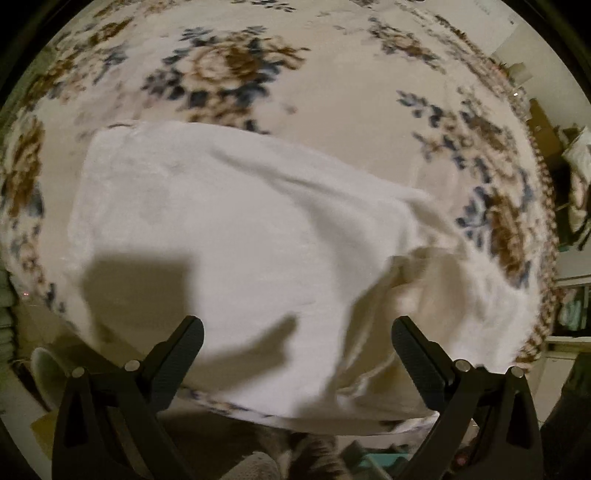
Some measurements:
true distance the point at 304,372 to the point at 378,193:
7 in
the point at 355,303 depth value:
7 in
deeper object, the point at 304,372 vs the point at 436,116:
the point at 436,116
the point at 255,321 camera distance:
7 in
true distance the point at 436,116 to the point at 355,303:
11 in
